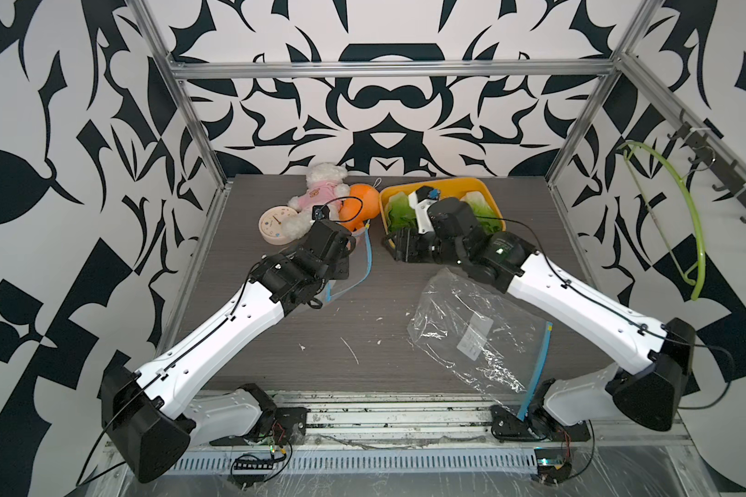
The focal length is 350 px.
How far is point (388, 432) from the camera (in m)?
0.745
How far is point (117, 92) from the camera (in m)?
0.776
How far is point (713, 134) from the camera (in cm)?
69.1
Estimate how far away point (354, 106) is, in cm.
106.8
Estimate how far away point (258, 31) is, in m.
0.888
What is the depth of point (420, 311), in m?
0.887
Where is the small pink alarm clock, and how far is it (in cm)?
(271, 230), 105.1 cm
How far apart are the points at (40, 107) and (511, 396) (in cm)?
107.4
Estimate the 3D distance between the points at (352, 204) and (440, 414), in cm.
60.4
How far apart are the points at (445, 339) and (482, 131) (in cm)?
67.3
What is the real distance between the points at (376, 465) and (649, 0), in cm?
120.6
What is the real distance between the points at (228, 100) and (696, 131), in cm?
114.6
